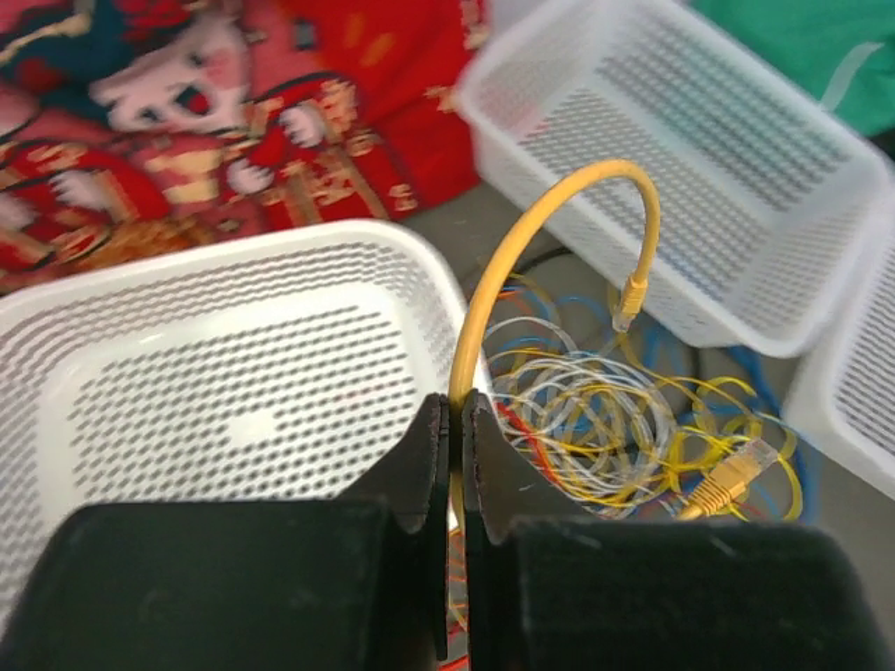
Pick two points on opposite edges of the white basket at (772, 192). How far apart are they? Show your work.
Actual size ≈ 35.5 cm
Edge pixels: (507, 30), (840, 294)
Size in pixels = √((840 − 507)² + (294 − 30)²) = 425 px
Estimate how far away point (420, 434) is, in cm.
11.1
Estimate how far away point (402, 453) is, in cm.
10.0
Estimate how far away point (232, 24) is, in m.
0.34
